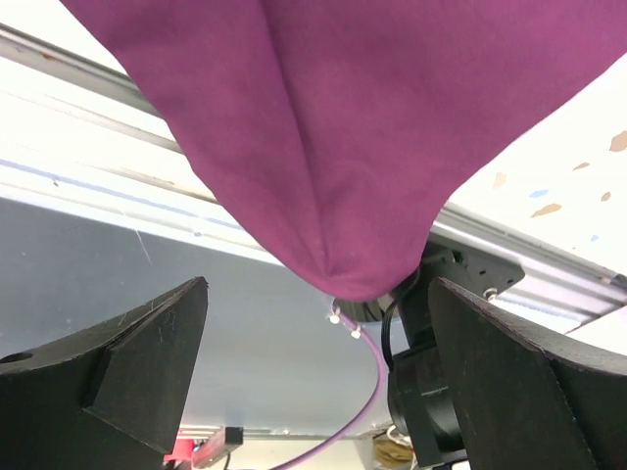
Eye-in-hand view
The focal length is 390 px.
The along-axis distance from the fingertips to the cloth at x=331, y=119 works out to 4.1 in.
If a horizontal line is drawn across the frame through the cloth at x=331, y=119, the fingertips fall below it.
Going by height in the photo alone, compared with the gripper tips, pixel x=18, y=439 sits lower.
